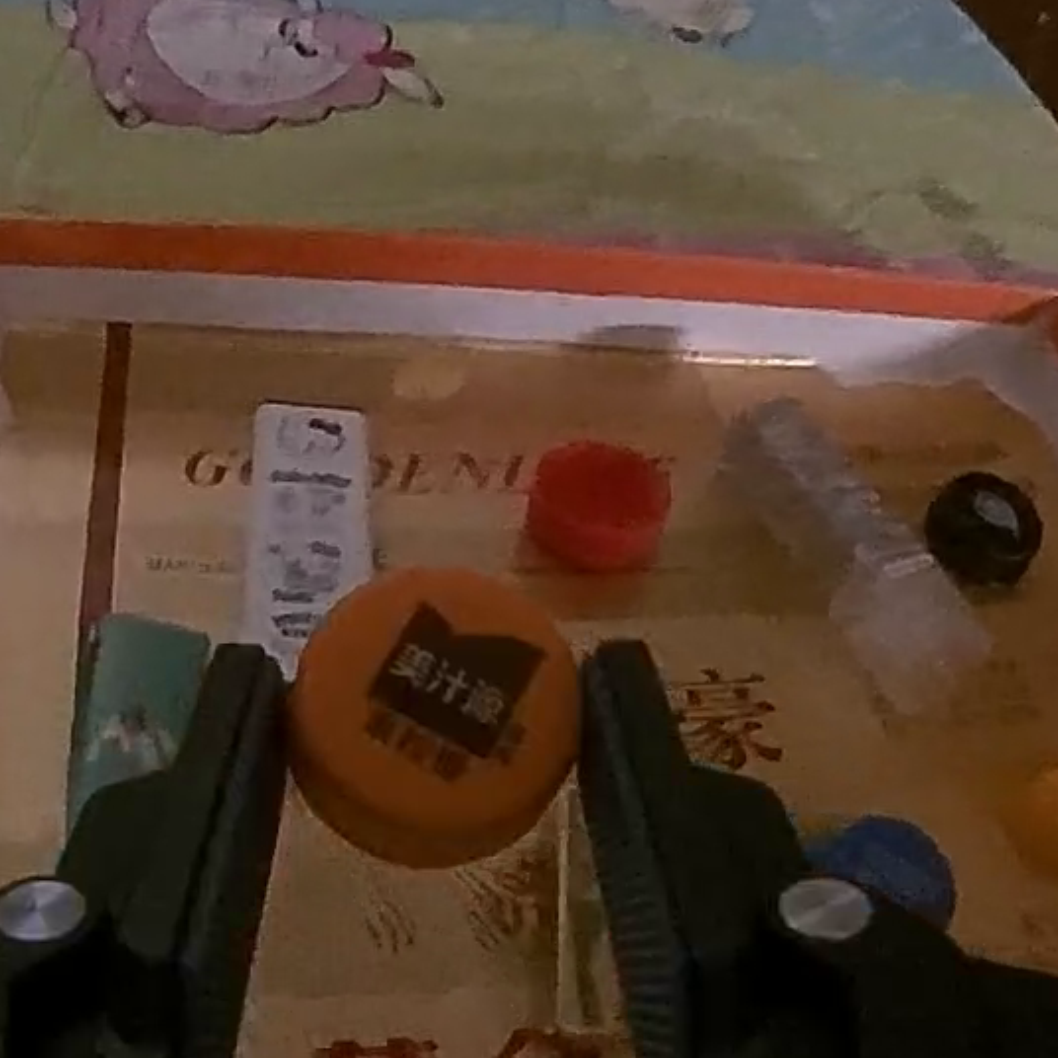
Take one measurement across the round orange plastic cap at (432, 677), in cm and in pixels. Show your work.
Real size ≈ 3.0 cm
Edges: (432, 569), (432, 867)
Size in pixels = 867 - 569 = 298 px
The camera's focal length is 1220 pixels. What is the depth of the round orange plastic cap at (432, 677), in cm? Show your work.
Distance = focal length * real size / size in pixels = 1220 * 3.0 / 298 = 12.3 cm
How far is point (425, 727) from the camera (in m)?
0.114
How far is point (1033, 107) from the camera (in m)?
0.505
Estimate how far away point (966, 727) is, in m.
0.242
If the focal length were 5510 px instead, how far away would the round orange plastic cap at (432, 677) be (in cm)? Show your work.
Distance = focal length * real size / size in pixels = 5510 * 3.0 / 298 = 55.5 cm
